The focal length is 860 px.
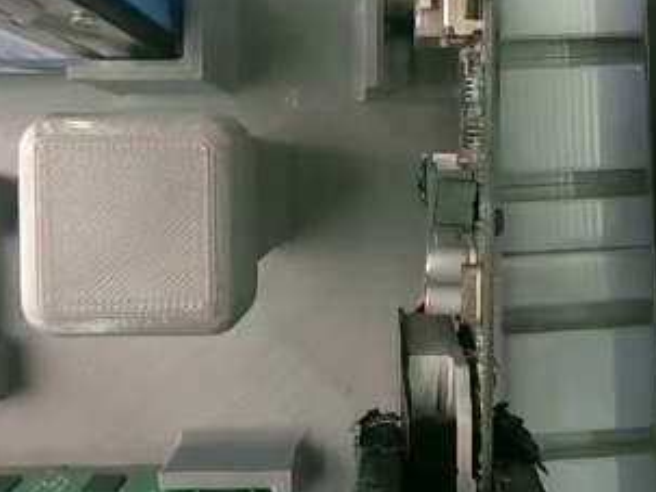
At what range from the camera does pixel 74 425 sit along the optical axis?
26.1 centimetres

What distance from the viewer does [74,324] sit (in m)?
0.114

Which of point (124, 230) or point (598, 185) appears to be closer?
point (124, 230)

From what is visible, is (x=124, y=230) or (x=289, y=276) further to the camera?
(x=289, y=276)

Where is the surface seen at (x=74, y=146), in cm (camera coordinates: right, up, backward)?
(-3.2, 1.3, -11.1)

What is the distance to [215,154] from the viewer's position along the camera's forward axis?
111 millimetres

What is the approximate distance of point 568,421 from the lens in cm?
25.8

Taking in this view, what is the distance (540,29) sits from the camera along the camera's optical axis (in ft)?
0.815

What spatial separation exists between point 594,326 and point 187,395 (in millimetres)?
124

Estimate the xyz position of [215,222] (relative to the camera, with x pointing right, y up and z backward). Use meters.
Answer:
(-0.014, 0.003, -0.111)

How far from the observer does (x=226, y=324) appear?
0.376ft

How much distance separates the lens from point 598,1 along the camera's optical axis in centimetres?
24.6

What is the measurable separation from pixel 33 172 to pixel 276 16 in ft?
0.492

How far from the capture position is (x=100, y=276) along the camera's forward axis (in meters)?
0.112

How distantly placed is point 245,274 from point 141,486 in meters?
0.147

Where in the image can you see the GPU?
[447,313]

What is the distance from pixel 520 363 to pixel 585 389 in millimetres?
22
